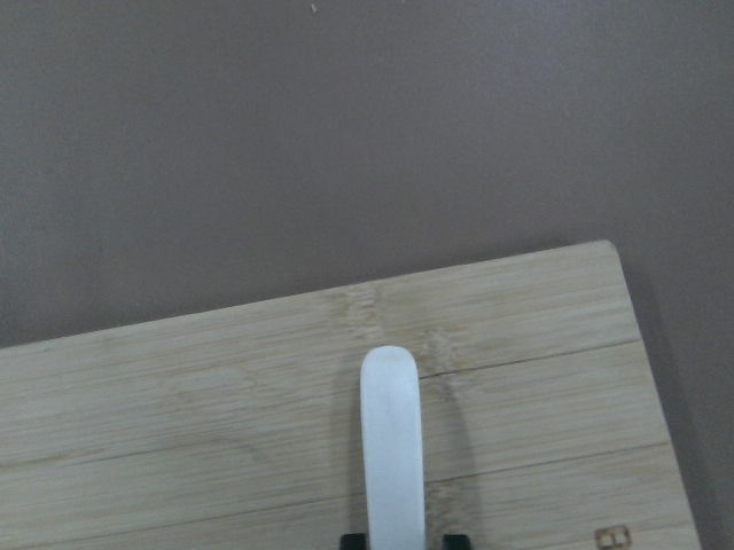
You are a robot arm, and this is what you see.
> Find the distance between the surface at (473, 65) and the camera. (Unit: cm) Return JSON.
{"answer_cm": 20.5}
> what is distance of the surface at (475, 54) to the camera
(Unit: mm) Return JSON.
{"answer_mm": 206}
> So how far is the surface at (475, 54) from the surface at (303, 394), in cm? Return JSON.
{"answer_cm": 14.3}
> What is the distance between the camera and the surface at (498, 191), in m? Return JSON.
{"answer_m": 0.193}
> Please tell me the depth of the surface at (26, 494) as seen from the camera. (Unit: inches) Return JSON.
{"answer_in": 6.5}
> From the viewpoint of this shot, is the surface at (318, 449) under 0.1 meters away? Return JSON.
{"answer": false}
